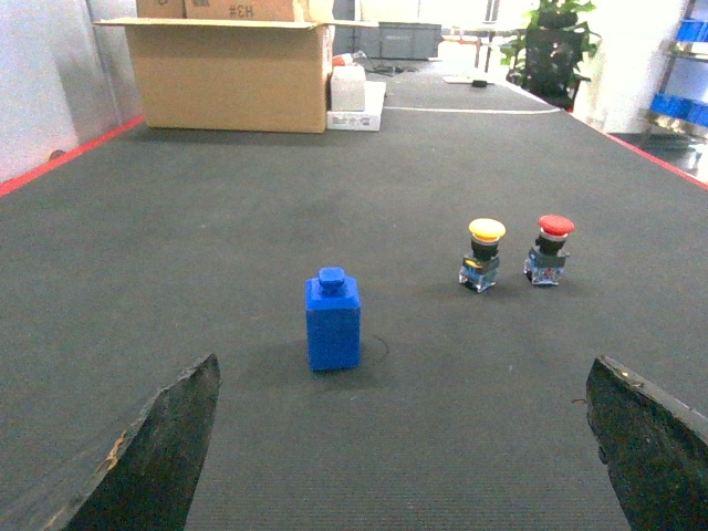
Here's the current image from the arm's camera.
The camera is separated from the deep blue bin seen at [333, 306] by 36.9 cm.
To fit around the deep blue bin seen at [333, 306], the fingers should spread 4.4 cm.
